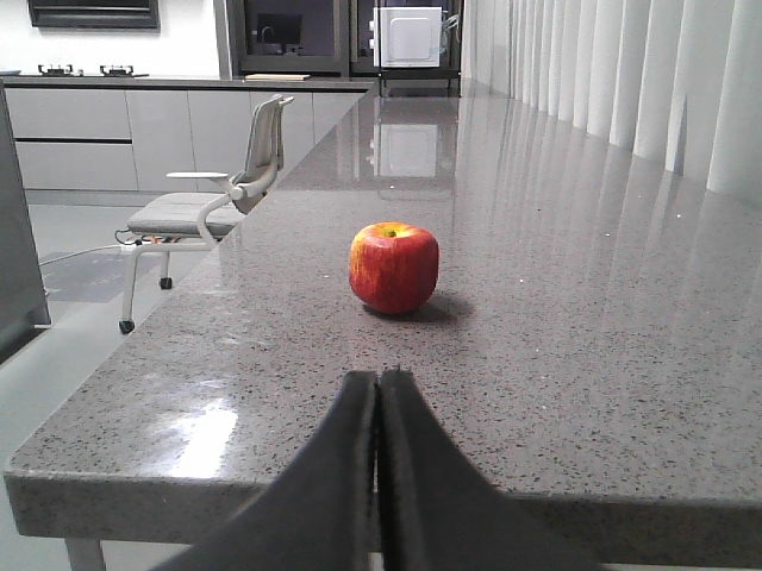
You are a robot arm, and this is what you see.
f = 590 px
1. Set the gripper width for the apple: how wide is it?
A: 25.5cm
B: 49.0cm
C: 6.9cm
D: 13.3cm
C: 6.9cm
